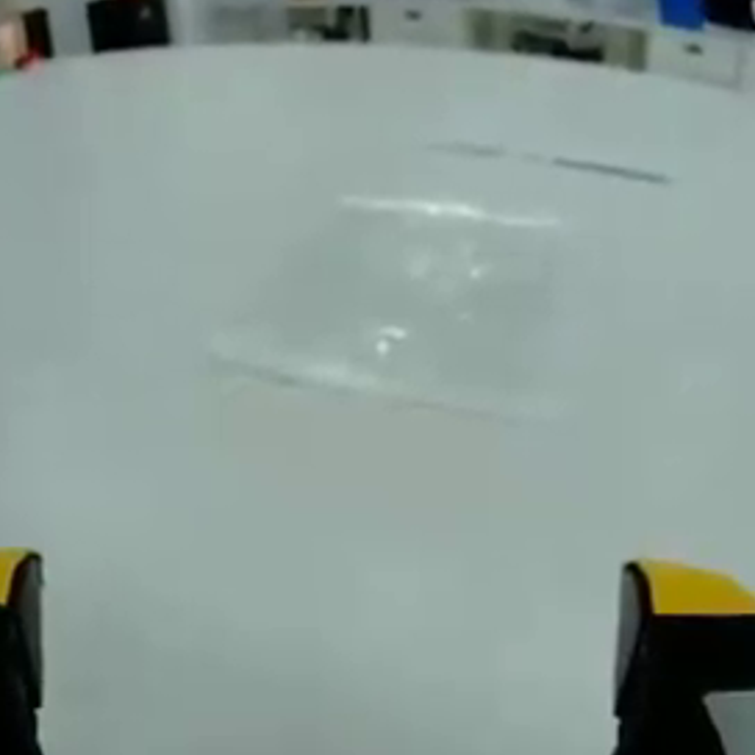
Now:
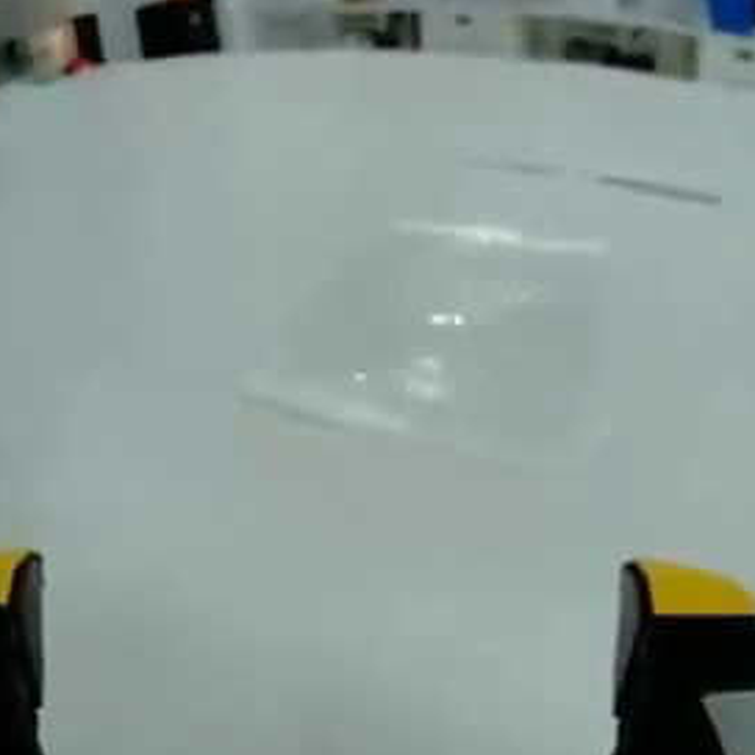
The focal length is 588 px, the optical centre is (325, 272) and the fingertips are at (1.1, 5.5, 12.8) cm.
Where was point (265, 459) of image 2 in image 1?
[235, 424]
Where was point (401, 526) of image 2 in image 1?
[373, 483]
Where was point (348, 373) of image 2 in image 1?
[310, 341]
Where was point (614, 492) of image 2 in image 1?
[577, 452]
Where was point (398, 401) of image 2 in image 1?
[362, 366]
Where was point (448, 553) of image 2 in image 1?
[421, 508]
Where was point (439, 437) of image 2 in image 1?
[404, 399]
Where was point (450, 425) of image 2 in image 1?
[415, 388]
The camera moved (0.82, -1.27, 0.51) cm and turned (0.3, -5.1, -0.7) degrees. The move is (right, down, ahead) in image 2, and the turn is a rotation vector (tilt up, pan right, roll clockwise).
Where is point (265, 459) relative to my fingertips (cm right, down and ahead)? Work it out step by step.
In image 1: (235, 424)
Lens distortion: small
With the camera's turn undone = (235, 424) rotated by (-0.3, 5.1, 0.7) degrees = (286, 425)
Disparity in y = 425 - 459 = -34 px
Pixels from centre = 425 - 272 = 153 px
Depth = (focal length × move down - pixels from centre × move ahead) / disparity = (588 × (-1.27) - 153 × 0.51) / (-34) = (-746.76 - 78.03) / (-34) = -824.79 / (-34) = 24.3 cm
Right of the camera ≈ -2.6 cm
Down from the camera ≈ 8.0 cm
From the fingertips = (right, down, depth) - fingertips = (-2.6, 8.0, 24.3) - (1.1, 5.5, 12.8) = (-3.7, 2.5, 11.5) cm
Would closing now pinch that exact spot? no
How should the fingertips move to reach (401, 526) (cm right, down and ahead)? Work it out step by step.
In image 1: (373, 483)
Lens distortion: too large to triangulate
Estimated depth ≈ 21.4 cm
Right of the camera ≈ 3.0 cm
Down from the camera ≈ 9.9 cm
From the fingertips = (right, down, depth) - fingertips = (3.0, 9.9, 21.4) - (1.1, 5.5, 12.8) = (1.9, 4.4, 8.6) cm
Would closing now pinch that exact spot? no
